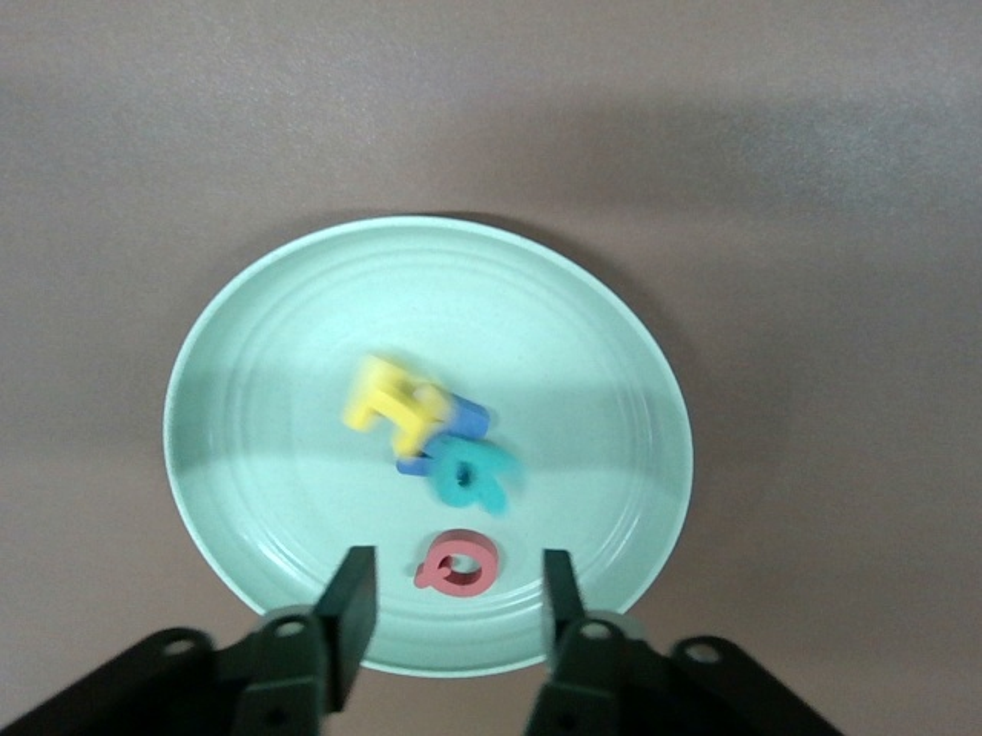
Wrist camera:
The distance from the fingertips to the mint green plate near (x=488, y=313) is 102 mm.
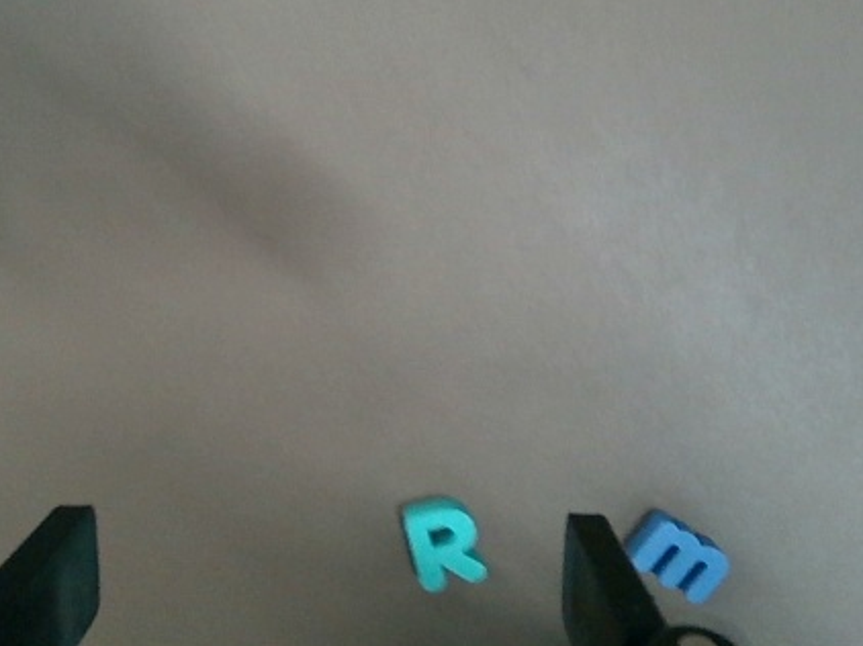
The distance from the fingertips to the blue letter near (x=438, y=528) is 149 mm.
